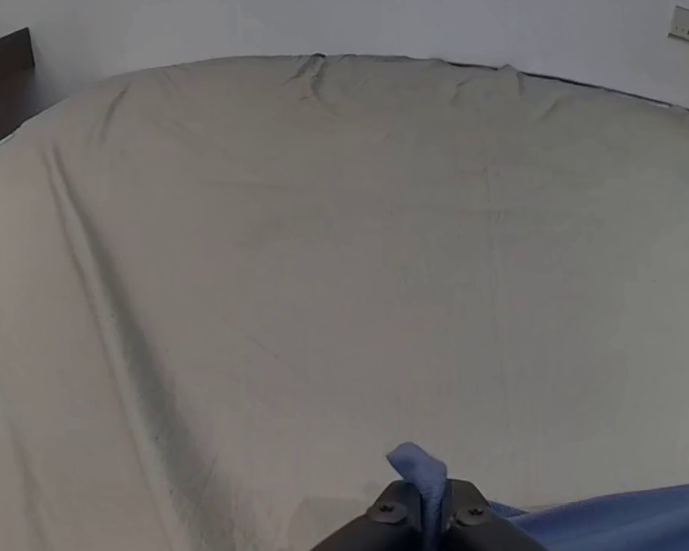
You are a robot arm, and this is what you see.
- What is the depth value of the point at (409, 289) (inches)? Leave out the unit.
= 13.5
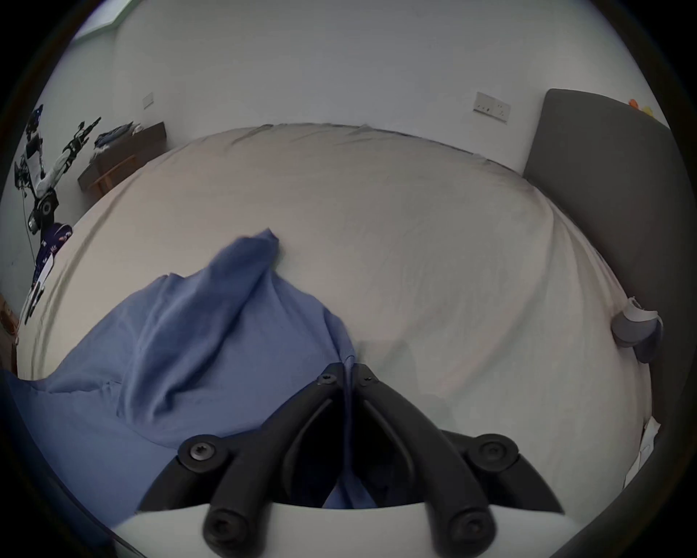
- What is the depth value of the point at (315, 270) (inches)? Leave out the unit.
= 7.2
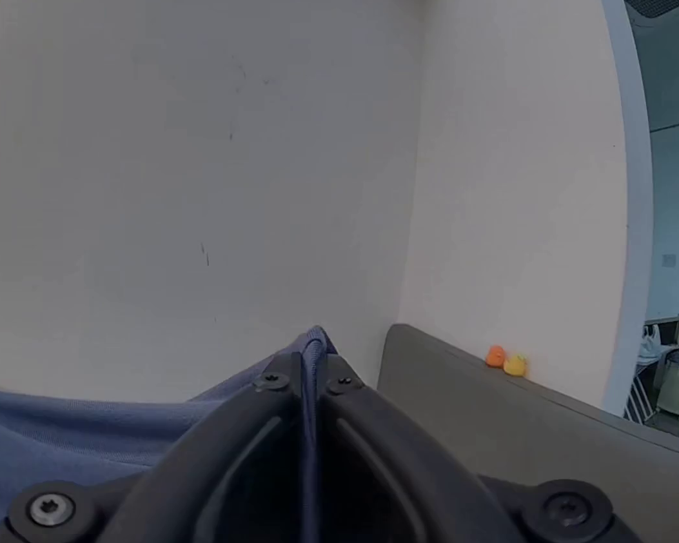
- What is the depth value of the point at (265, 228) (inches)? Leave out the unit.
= 45.4
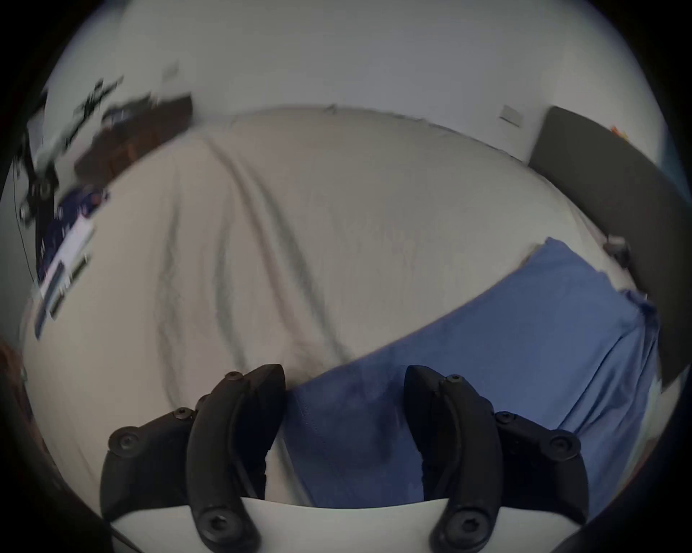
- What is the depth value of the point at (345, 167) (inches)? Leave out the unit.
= 9.4
